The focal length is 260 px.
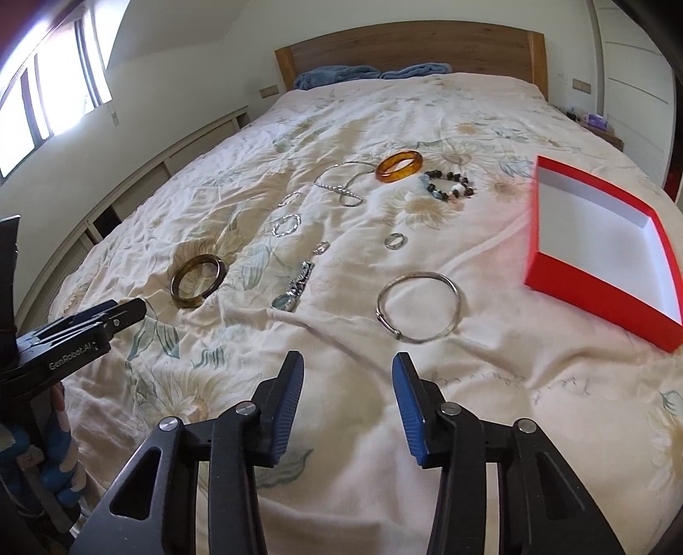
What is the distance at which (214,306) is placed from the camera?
0.242 meters

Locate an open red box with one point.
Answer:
(597, 299)

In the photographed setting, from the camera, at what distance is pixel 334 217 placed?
1.004 ft

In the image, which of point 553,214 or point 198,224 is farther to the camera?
point 198,224

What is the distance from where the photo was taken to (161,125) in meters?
1.075

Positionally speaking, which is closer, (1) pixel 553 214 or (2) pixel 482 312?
(2) pixel 482 312

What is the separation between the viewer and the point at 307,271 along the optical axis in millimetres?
258

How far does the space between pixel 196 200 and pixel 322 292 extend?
1.253 ft

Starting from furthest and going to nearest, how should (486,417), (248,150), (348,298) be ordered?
(248,150) → (348,298) → (486,417)

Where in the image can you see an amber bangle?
(398,167)

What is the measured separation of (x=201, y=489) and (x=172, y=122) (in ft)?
6.230

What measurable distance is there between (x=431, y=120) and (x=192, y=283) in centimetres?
61.8

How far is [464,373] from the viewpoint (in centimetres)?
15.3

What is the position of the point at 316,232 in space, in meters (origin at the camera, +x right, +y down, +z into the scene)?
(-0.036, -0.067, 0.295)

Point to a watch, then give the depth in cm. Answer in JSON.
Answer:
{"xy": [295, 287], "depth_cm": 24.6}

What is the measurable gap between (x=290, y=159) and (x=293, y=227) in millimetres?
192

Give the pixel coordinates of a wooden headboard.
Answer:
(410, 47)

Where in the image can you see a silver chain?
(344, 193)

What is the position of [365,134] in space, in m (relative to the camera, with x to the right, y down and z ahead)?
(0.037, -0.340, 0.500)

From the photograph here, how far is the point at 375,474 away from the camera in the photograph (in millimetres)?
123

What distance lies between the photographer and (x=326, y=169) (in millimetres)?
401

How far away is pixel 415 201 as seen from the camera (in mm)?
287

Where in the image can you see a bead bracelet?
(450,187)
